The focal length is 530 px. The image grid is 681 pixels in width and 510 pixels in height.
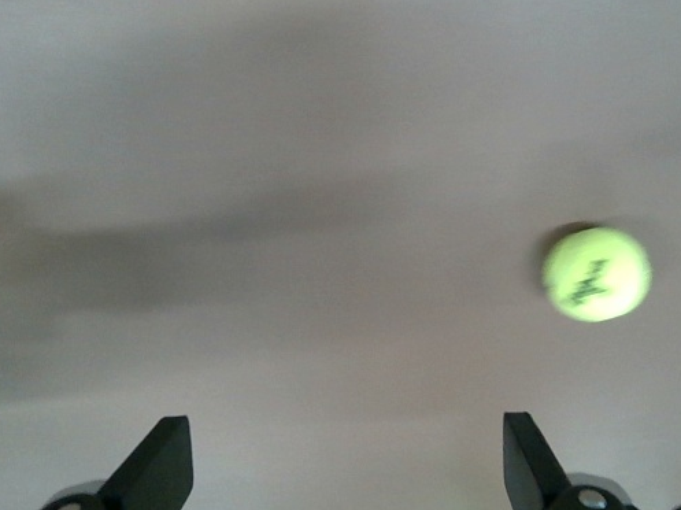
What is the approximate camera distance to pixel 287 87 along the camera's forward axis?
1.220 feet

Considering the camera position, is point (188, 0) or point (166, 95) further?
point (166, 95)

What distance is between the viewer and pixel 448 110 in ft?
1.197

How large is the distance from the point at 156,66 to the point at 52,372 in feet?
1.048

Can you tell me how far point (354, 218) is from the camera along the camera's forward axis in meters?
0.414

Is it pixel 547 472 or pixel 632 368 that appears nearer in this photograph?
pixel 547 472

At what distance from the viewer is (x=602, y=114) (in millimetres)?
352

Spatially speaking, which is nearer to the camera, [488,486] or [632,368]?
[632,368]

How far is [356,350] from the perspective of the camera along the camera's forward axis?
0.474 m

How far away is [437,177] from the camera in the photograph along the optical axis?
389mm

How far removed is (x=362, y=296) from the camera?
44.7cm

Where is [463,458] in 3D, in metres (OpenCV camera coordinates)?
(0.122, 0.200, 0.522)

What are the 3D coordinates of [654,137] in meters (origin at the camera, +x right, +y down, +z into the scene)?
(0.223, -0.083, 0.354)

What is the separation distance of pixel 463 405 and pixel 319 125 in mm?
287

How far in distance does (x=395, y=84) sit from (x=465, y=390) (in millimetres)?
280

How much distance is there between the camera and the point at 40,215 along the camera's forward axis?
0.447 meters

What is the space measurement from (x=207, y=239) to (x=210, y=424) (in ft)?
0.669

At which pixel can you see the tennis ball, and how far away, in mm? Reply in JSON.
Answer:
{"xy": [596, 274], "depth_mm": 352}
